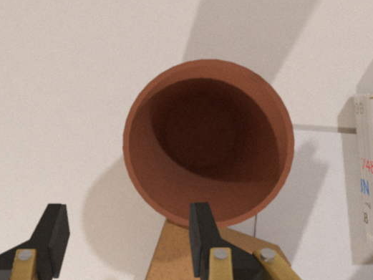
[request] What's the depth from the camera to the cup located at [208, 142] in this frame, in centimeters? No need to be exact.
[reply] 29 cm
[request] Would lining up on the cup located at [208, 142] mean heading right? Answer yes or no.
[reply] yes
